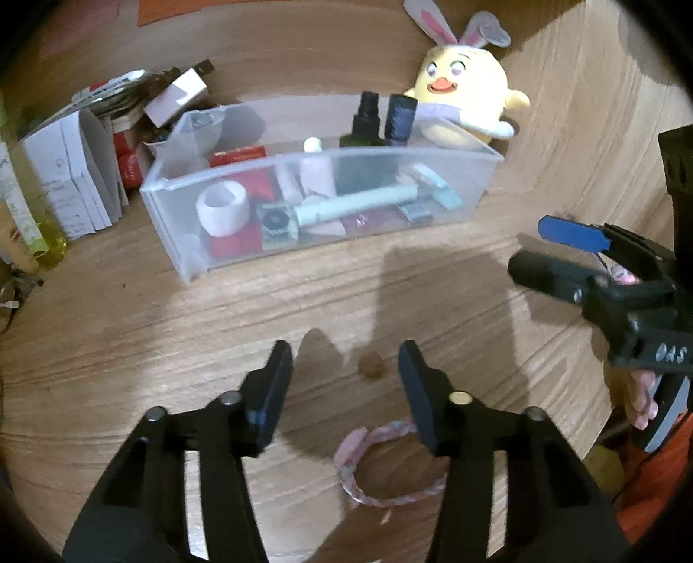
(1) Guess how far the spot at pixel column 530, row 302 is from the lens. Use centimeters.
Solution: 17.8 centimeters
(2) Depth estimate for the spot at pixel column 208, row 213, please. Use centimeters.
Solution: 13.4 centimeters
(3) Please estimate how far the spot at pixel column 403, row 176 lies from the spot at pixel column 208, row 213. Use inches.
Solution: 4.9 inches
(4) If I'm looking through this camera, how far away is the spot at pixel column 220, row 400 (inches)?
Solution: 2.8 inches
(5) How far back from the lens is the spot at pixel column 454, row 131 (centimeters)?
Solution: 21.8 centimeters
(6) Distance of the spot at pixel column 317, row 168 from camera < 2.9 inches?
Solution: nope
